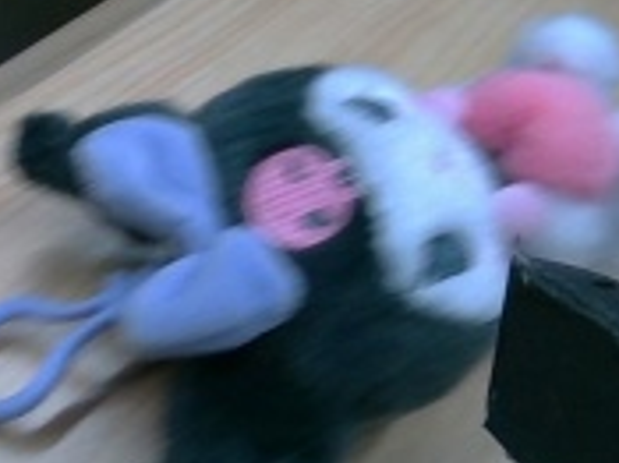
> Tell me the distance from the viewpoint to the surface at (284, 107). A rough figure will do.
approx. 15 cm
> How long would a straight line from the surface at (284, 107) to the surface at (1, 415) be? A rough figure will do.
approx. 8 cm
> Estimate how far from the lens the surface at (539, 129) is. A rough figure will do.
approx. 16 cm
